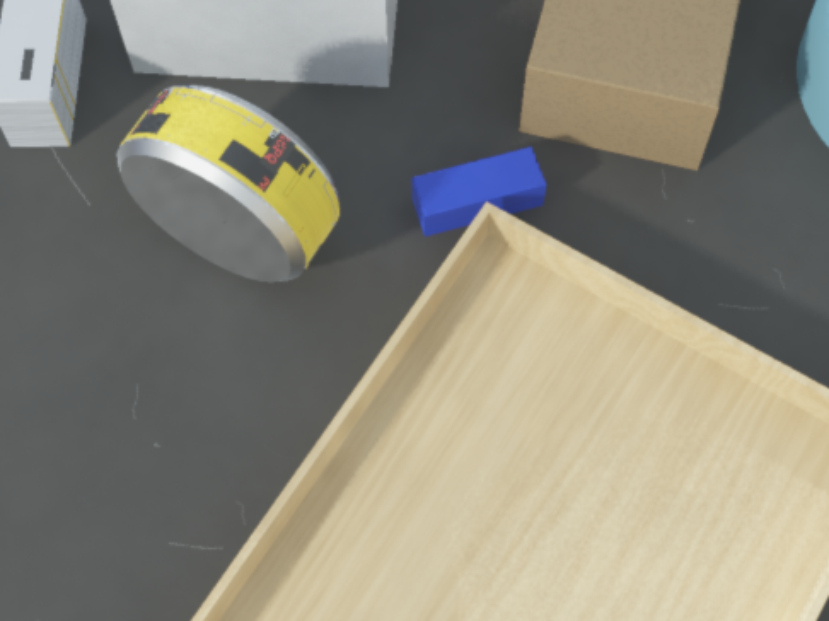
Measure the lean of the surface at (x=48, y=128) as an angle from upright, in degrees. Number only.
0
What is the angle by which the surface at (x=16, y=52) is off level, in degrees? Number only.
0
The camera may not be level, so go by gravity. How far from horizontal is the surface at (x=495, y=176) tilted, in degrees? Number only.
0
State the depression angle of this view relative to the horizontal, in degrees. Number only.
65
